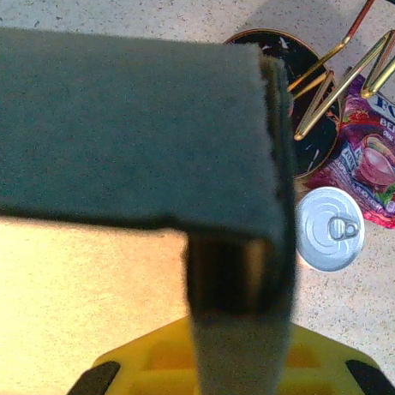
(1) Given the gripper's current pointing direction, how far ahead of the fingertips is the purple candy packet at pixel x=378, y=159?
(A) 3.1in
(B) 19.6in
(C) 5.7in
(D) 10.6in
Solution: D
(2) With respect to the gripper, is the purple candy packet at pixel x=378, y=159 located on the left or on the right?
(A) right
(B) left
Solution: A
